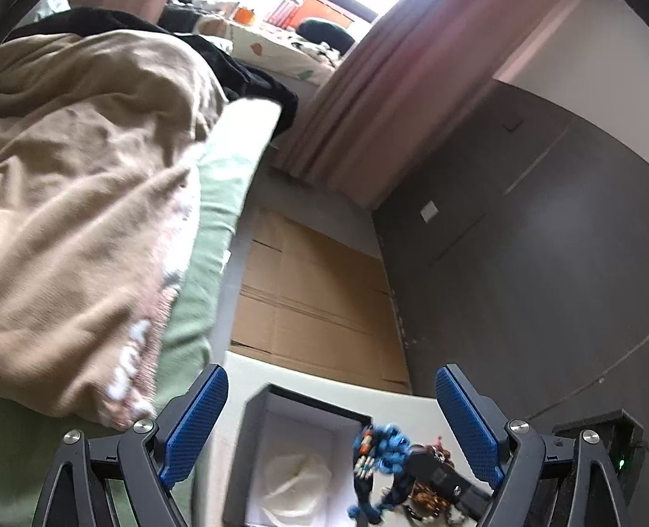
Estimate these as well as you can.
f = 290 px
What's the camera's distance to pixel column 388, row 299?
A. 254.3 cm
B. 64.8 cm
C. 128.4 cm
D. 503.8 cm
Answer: C
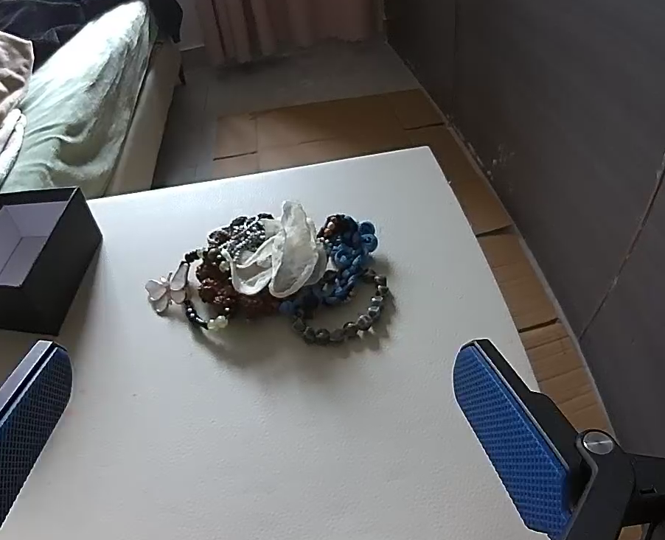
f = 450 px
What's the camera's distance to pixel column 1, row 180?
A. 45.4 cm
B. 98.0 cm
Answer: A
